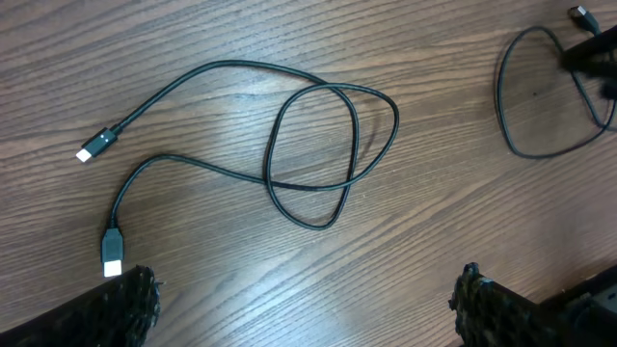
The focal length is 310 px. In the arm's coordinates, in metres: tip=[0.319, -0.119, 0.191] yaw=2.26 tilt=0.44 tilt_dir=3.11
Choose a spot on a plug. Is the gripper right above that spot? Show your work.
Plug: pixel (112, 244)
Spot straight below the gripper: (242, 182)
Offset right in the picture ≈ -0.105 m
Offset up in the picture ≈ -0.046 m
Picture right, in the arm's axes = (cos(yaw), sin(yaw)) = (cos(2.26), sin(2.26)) = (-0.636, 0.772)
Picture up, in the arm's axes = (-sin(yaw), cos(yaw)) = (-0.772, -0.636)
Move = offset right * picture right + offset up * picture up = -0.105 * (-0.636, 0.772) + (-0.046) * (-0.772, -0.636) = (0.102, -0.052) m
Goal = tip + move = (0.319, -0.119) + (0.102, -0.052) = (0.421, -0.171) m
Distance to move = sqrt(0.102^2 + (-0.052)^2) = 0.114 m
Lined up (within 0.02 m)? 0.114 >= 0.02, so no
